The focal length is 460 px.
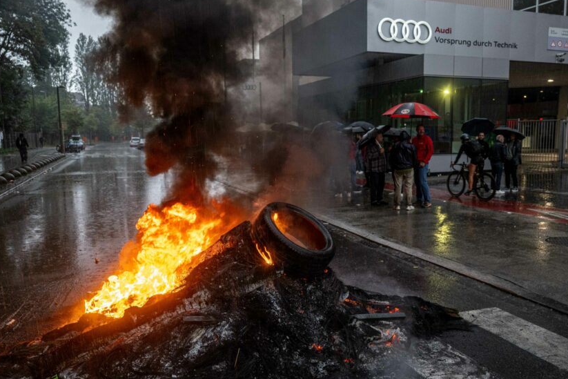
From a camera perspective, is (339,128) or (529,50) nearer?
(339,128)

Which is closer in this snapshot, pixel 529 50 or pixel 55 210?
pixel 55 210

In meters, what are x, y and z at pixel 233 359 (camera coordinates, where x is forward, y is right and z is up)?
(3.32, -0.36, -1.22)

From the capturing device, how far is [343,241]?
7522 mm

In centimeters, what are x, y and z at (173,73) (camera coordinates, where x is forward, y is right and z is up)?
(616, -146, 154)

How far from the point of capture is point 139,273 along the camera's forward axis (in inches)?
182

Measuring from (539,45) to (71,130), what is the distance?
200 ft

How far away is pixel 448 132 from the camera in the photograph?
16.6 metres

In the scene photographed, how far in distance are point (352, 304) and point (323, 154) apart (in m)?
9.05

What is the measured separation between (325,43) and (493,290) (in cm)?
1454

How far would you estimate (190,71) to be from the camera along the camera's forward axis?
625cm

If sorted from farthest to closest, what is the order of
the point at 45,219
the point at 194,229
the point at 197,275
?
1. the point at 45,219
2. the point at 194,229
3. the point at 197,275

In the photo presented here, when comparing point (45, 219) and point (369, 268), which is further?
point (45, 219)

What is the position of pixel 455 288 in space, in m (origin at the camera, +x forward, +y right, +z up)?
(5.14, 1.96, -1.13)

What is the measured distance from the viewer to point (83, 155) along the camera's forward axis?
41.2m

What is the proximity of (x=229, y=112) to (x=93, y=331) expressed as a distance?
14.3 ft

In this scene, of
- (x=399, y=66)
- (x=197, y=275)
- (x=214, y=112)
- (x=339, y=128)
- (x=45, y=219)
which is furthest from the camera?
(x=399, y=66)

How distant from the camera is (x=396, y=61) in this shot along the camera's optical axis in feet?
56.9

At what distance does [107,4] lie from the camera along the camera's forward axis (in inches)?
234

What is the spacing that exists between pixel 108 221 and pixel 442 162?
11910 millimetres

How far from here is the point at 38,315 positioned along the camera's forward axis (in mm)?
4765

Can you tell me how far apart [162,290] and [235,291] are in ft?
3.04

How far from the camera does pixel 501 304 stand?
4598mm
